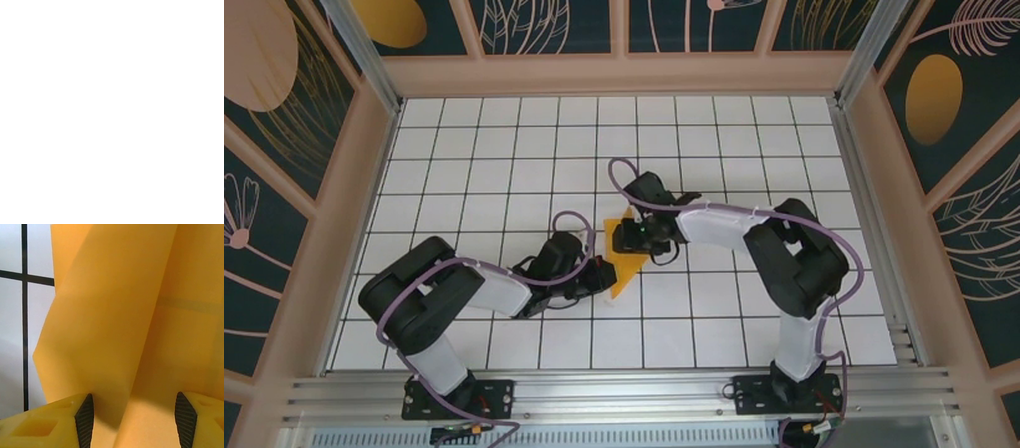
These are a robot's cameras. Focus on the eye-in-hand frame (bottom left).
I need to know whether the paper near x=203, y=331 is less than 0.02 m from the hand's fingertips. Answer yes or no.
No.
